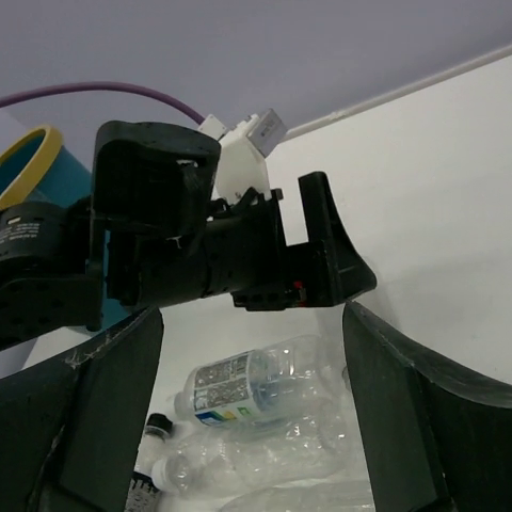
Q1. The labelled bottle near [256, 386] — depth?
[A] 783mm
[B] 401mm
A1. B

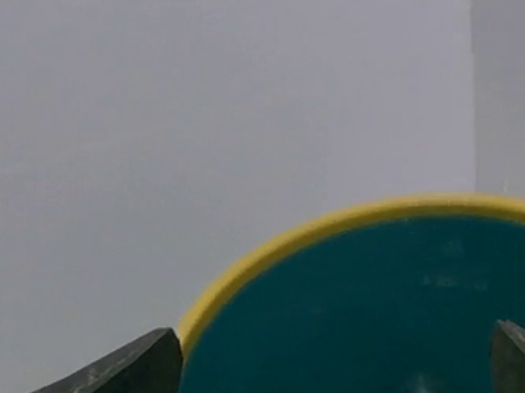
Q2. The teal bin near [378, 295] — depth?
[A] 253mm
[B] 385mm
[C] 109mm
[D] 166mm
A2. B

